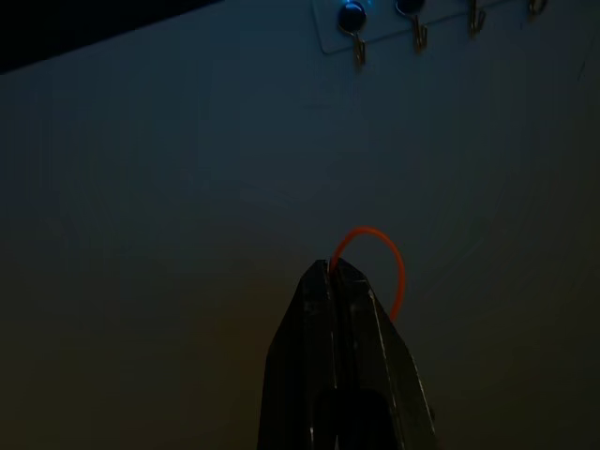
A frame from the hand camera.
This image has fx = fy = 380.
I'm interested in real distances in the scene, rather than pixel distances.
Q: distance between pixel (497, 33) and pixel (405, 97)? Answer: 3.0 inches
Please tell me the depth of pixel (412, 47) as seen from the camera. Answer: 10.9 inches
Any idea how far pixel (530, 38) is from pixel (347, 106)? Answer: 5.4 inches
I need to know: is pixel (530, 38) over 26 inches from the camera? Answer: Nope
Tell me how far into the scene pixel (347, 106) sits, measured from the camera. Answer: 11.4 inches
How far away does pixel (374, 382) sit from the point where this was shot? Answer: 2.7 inches
What distance separates pixel (497, 33) from the camera? Answer: 10.6 inches
How far is pixel (405, 97) from me, looking through this camera? Answer: 11.2 inches
